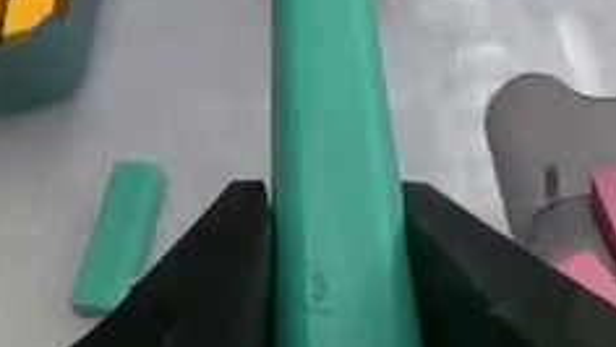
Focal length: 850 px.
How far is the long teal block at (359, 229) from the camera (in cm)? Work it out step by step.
Physical span ≈ 1.4 cm
Opposite edges: (275, 230), (406, 229)
Span in pixels = √((406 − 275)² + (230 − 229)²) = 131 px
Depth = focal length × physical span ÷ span in pixels = 850 × 1.4 ÷ 131 = 9.1 cm
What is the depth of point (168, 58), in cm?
48.4
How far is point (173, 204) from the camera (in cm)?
41.9
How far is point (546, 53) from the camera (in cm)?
41.5
